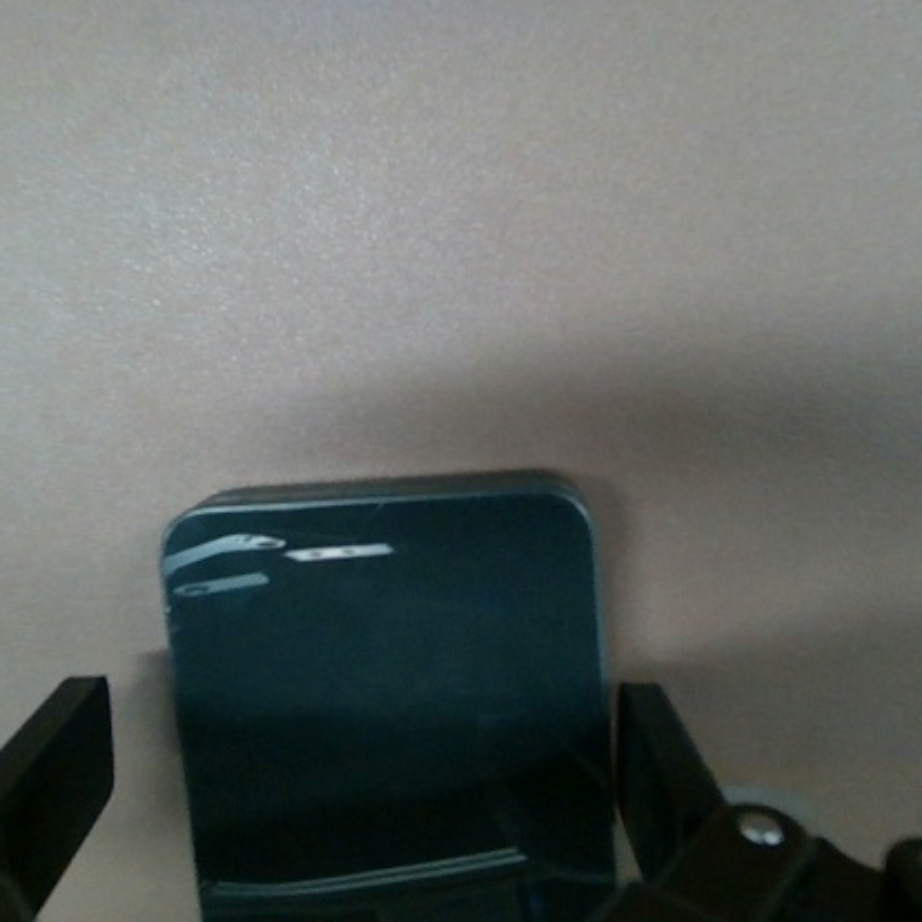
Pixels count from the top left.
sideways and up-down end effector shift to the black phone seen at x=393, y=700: 0.2 in right, 0.4 in up
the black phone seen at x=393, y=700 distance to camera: 5.7 in
